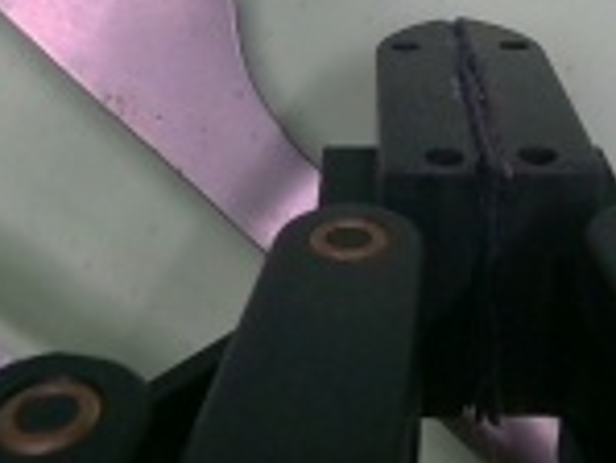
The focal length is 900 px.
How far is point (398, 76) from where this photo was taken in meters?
0.093

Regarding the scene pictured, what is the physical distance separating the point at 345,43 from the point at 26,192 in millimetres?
43

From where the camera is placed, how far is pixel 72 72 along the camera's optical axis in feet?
0.367

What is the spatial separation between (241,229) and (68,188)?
22 millimetres

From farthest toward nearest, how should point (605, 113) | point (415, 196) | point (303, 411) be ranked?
point (605, 113)
point (415, 196)
point (303, 411)

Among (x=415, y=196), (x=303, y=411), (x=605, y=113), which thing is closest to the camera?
(x=303, y=411)

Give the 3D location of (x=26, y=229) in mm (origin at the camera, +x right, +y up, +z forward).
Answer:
(-34, 1, 113)

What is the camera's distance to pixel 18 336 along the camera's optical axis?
0.358 ft

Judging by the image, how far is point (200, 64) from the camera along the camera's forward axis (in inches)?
4.37

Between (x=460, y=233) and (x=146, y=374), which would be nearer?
(x=460, y=233)

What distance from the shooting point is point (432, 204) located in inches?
3.10

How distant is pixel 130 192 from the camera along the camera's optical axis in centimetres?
11.2

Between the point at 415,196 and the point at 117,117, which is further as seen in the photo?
the point at 117,117

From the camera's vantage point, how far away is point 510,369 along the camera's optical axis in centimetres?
8.1

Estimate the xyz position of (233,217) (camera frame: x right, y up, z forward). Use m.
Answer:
(-0.009, 0.002, 0.112)

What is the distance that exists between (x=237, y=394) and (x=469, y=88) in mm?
46

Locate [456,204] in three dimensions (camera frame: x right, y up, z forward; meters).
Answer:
(0.013, 0.002, 0.078)

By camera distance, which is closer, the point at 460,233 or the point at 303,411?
the point at 303,411

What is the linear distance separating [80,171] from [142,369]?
0.025 m

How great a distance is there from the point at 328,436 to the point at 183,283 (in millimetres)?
59

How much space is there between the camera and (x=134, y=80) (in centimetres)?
11.2

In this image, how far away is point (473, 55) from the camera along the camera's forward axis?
0.095m
